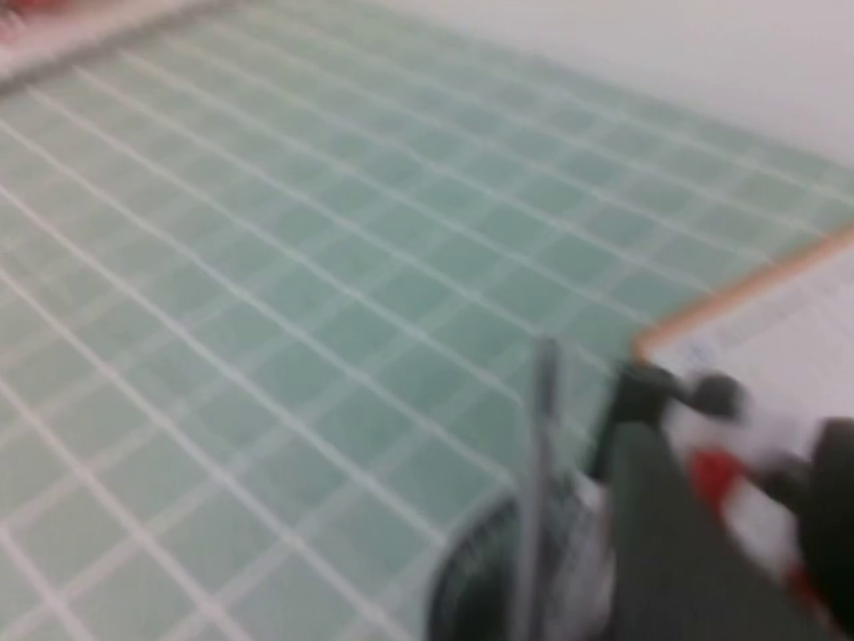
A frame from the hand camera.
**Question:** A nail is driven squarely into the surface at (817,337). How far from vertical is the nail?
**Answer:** 5°

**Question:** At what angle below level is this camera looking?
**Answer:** 43°

